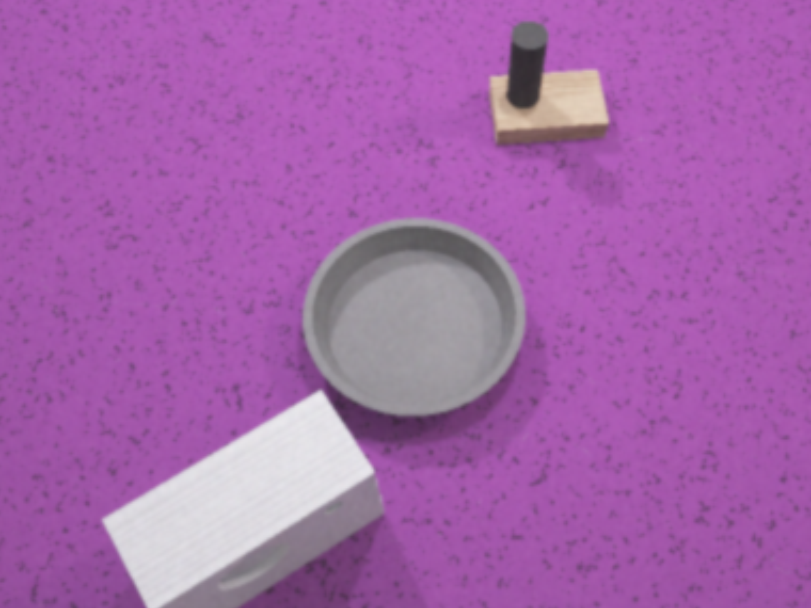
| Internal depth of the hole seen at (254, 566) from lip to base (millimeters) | 6 |
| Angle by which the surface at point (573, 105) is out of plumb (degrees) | 90 |
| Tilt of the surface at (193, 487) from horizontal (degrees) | 0 |
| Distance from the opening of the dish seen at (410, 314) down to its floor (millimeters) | 15 |
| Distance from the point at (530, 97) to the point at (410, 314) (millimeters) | 159 |
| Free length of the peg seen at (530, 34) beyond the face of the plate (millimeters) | 50 |
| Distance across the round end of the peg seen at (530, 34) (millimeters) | 22 |
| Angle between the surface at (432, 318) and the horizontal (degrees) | 0 |
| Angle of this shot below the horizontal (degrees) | 61 |
